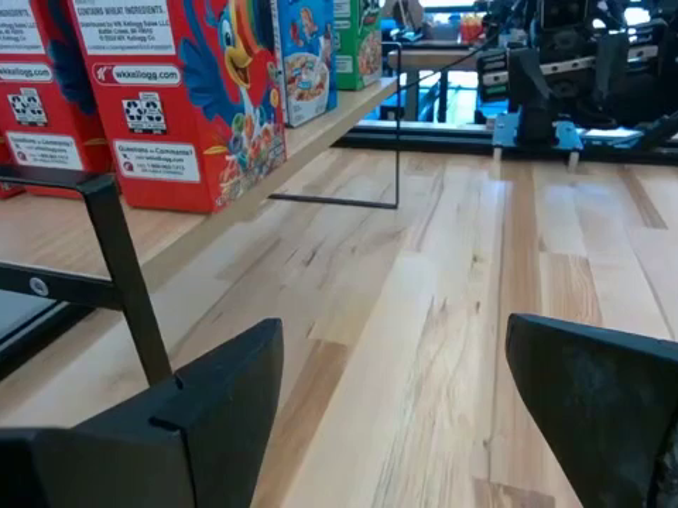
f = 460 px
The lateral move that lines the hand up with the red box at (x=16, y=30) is 5.2 inches to the left.
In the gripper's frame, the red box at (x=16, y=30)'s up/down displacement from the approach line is 3.0 inches up.
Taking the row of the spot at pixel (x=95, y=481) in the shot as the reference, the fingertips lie above it.
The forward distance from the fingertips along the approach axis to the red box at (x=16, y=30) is 3.3 inches.
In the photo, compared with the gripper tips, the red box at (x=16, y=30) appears higher.
